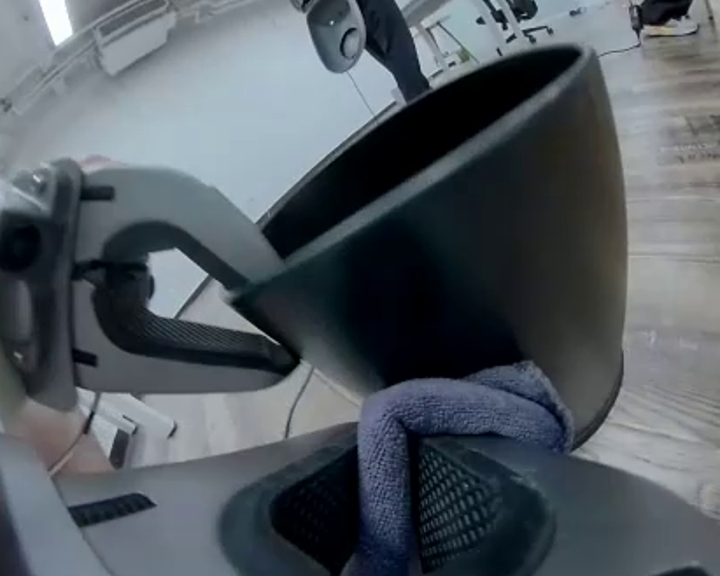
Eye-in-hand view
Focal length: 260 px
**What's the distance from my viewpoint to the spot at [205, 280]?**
It's about 300.1cm away.

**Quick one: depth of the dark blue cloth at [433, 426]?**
It's roughly 8.2cm from the lens.

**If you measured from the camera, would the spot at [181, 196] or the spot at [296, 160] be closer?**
I'd say the spot at [181, 196].

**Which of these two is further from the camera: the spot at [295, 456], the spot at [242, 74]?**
The spot at [242, 74], by depth.

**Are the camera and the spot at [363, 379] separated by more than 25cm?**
No

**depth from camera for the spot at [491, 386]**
9.0cm from the camera.

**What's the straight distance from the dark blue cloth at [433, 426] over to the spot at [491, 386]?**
That's roughly 2.9cm.

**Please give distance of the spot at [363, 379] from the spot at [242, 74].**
413.0cm

